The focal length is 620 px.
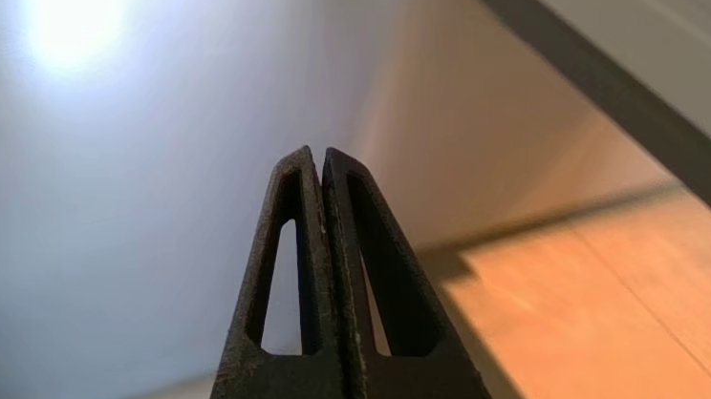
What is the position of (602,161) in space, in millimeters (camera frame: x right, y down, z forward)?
(492, -78, 1327)

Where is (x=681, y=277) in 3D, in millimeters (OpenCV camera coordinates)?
(680, 163, 1410)

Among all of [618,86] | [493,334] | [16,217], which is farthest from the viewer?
[493,334]

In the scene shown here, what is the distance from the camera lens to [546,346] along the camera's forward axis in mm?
1218

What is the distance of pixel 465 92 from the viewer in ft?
3.07

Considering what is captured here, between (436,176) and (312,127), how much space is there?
395 mm

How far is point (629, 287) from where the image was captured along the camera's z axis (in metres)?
1.36

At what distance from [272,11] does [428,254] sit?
2.699 feet

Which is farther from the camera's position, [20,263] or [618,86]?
[20,263]

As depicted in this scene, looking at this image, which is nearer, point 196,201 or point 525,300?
point 196,201

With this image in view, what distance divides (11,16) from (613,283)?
4.095 ft

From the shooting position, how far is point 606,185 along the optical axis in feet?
4.69

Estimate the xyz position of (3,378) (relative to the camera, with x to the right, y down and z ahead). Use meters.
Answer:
(-0.471, 0.241, 0.764)

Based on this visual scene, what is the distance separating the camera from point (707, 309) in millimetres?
1359

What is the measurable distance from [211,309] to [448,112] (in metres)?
0.46

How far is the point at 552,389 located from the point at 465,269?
27.7 cm

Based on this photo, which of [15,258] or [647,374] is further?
[647,374]

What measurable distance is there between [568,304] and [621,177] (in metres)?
0.33

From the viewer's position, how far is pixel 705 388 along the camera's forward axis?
1.23 meters

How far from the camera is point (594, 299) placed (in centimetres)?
132.0

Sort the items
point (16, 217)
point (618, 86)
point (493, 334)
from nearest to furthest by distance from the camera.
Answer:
1. point (618, 86)
2. point (16, 217)
3. point (493, 334)

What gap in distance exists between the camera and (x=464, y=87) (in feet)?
3.04

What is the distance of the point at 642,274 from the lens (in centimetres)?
139.7
